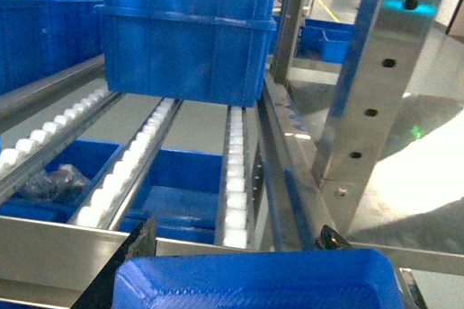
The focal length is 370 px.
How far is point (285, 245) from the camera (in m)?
0.355
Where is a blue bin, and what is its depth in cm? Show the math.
Location: (188, 10)
Edge pixels: (105, 16), (271, 20)
Size in pixels = sqrt((271 - 105)**2 + (20 - 16)**2) = 166 px
Actual size ~ 31.1 cm
Distance = focal length * actual size / size in pixels = 370 * 31.1 / 166 = 69.3 cm
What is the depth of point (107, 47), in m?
0.720
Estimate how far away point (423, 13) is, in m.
0.291
